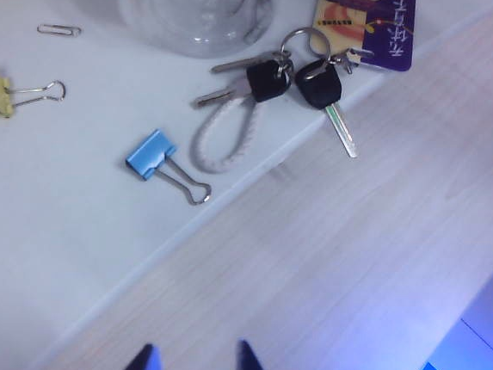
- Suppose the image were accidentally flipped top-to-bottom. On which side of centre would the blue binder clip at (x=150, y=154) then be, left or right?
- Left
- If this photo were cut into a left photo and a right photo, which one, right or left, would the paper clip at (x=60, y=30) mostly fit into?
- Left
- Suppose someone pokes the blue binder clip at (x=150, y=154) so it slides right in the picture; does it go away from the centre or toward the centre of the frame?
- Toward the centre
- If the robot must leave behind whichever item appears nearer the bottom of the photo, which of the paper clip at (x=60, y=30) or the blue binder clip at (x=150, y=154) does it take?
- The paper clip
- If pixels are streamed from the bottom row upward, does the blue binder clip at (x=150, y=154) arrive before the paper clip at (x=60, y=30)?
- Yes
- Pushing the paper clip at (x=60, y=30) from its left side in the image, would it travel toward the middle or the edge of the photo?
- The middle
